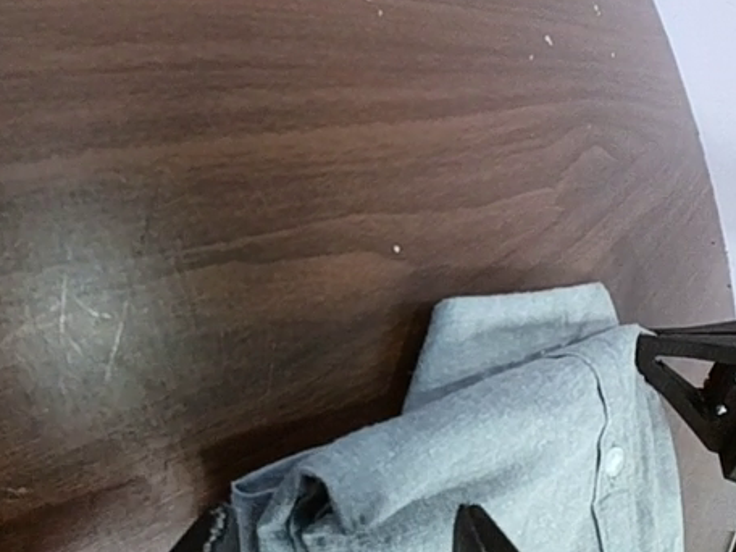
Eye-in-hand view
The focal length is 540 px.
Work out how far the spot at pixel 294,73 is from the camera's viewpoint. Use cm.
15.4 cm
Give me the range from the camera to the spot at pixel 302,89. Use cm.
15.5 cm
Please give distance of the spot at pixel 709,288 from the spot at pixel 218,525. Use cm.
49.2 cm
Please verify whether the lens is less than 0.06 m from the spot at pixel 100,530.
nope
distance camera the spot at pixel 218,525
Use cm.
8.3 cm
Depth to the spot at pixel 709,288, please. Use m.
0.437 m
